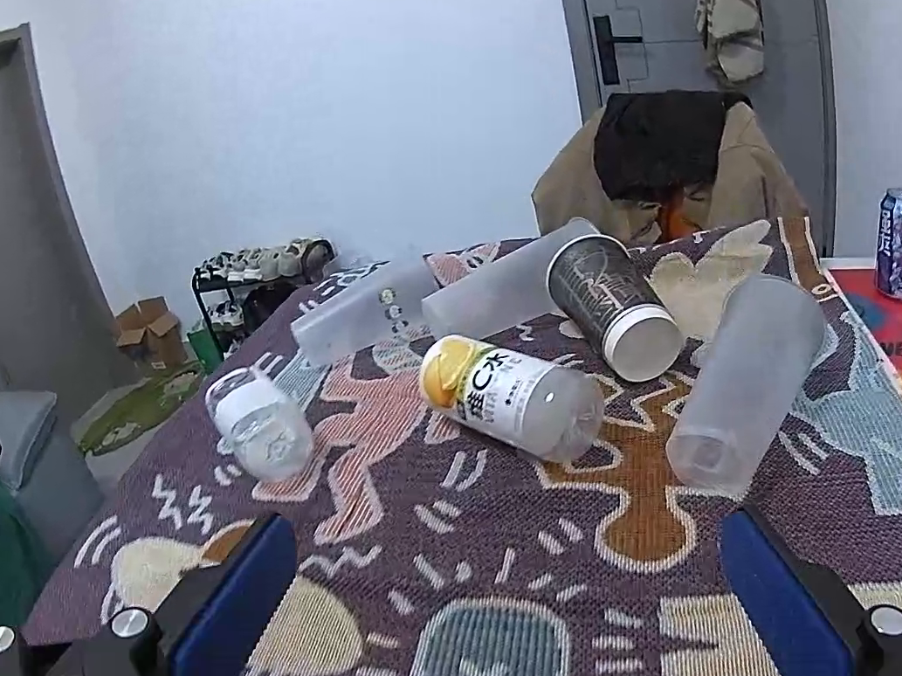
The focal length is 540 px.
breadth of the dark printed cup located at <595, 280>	0.069 metres
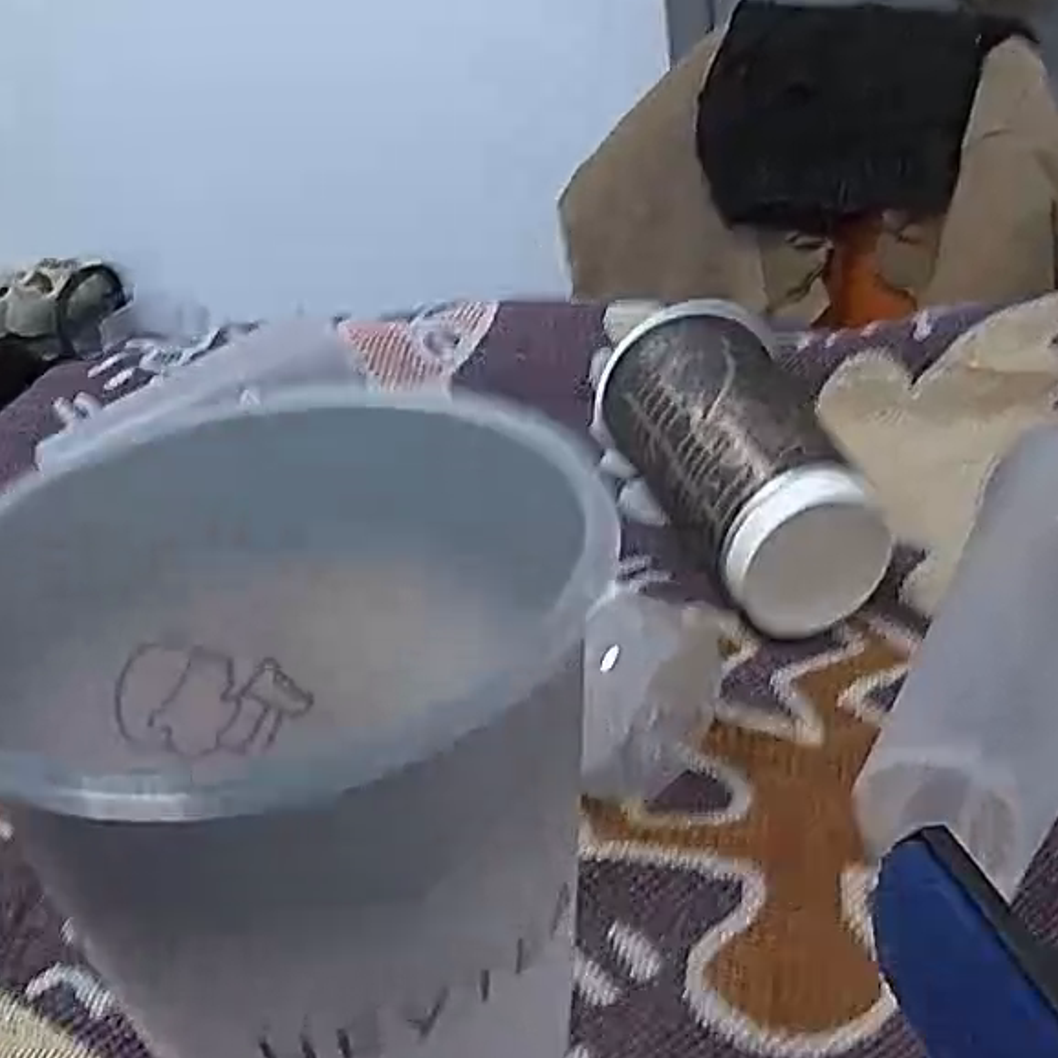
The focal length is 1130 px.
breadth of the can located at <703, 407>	0.067 metres
